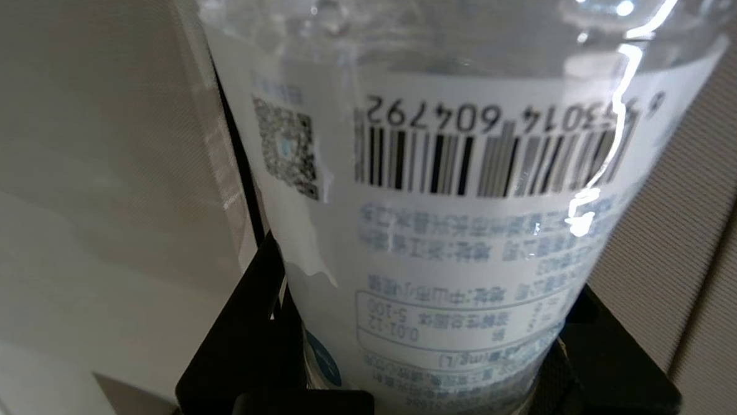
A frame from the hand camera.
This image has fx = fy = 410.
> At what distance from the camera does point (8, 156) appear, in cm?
24.2 centimetres
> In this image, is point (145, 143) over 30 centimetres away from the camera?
no
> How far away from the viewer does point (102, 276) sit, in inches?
10.7 inches
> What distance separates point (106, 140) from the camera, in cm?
20.4 centimetres
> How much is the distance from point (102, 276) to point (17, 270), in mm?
103 millimetres
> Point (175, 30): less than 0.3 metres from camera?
yes
